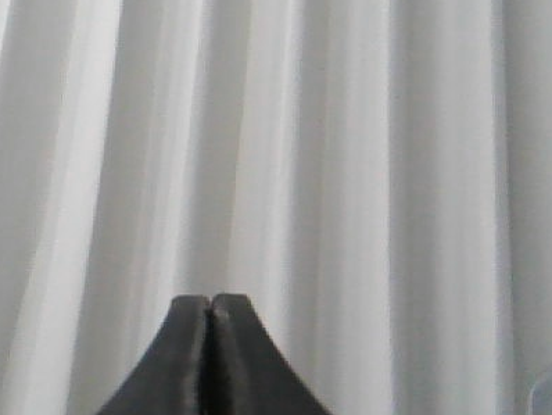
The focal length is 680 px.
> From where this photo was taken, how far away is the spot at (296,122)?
About 880 mm
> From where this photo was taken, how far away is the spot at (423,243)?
About 885 mm
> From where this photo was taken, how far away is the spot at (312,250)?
About 877 mm
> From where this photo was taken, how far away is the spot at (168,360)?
About 94 mm
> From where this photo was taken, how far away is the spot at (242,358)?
About 95 mm
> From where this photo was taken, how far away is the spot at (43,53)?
About 884 mm
